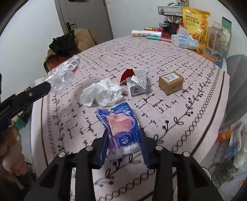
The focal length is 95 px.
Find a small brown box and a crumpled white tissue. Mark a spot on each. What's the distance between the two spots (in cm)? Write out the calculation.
Small brown box: pixel (171, 82), depth ≈ 15.6 cm
Crumpled white tissue: pixel (102, 93), depth ≈ 16.0 cm
Difference in the image plane ≈ 12.6 cm
Depth difference = 16.0 - 15.6 = 0.4 cm
Distance = √(difference in the image plane² + depth difference²) = √(12.6² + 0.4²) = 12.6 cm
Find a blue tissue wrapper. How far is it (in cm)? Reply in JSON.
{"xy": [122, 131], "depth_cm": 11.3}
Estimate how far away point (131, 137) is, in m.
0.11
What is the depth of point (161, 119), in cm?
14.7
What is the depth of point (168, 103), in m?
0.16
